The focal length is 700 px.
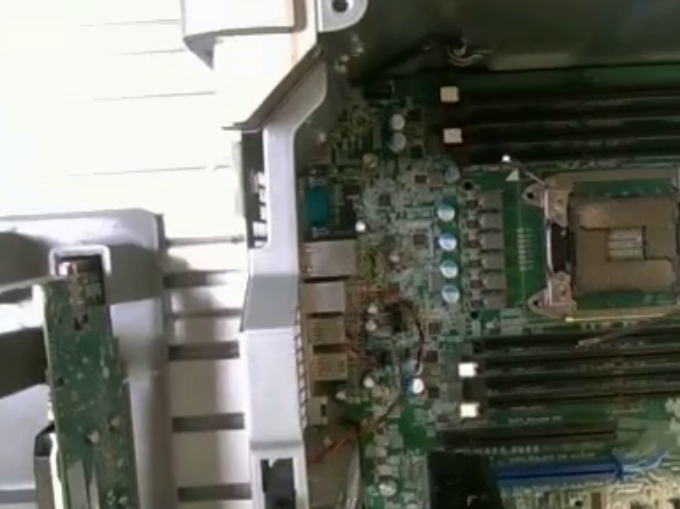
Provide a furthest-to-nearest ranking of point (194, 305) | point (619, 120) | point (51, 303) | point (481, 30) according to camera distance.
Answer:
1. point (194, 305)
2. point (619, 120)
3. point (51, 303)
4. point (481, 30)

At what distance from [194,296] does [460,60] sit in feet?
0.61

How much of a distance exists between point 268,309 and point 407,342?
0.16 meters

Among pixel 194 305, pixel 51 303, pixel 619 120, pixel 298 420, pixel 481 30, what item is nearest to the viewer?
pixel 298 420

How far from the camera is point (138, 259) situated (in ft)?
1.20

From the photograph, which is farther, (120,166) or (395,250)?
(120,166)

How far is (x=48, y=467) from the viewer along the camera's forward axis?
306 mm

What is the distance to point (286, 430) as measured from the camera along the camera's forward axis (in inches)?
8.28

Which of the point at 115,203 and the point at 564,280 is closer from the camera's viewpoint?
the point at 564,280

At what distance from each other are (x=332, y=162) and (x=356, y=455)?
15.1cm

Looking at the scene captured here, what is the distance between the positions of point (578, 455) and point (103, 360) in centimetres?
24.5

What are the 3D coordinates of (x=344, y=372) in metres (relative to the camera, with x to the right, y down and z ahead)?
(0.003, 0.059, 0.348)

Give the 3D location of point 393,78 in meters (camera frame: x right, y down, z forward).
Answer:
(0.028, -0.089, 0.353)

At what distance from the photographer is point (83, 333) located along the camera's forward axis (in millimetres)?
329

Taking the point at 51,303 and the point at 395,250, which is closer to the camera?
the point at 51,303

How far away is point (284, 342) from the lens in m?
0.21

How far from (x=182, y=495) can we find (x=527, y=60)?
29.5 centimetres

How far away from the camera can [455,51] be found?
32.0 cm

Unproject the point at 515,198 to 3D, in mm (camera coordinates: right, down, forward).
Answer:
(91, -29, 355)

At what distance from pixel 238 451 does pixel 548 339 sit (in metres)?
0.18

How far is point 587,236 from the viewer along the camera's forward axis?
350 mm

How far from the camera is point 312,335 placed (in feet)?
1.13

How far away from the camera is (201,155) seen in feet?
1.26
